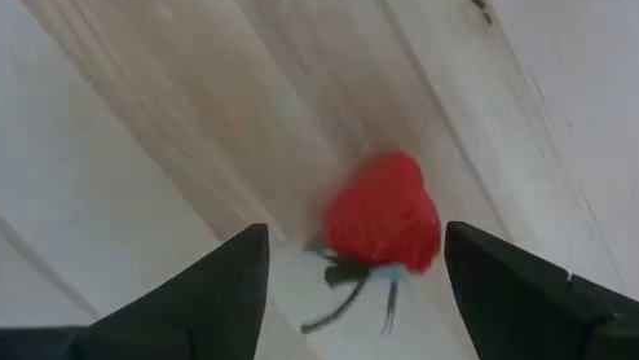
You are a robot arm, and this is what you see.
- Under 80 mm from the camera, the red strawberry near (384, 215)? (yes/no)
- No
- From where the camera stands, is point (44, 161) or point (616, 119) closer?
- Point (44, 161)
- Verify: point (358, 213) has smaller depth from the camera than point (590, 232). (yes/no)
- Yes
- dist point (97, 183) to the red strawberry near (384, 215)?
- Roughly 82 mm
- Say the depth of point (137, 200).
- Roughly 120 mm
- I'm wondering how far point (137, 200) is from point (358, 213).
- Roughly 64 mm
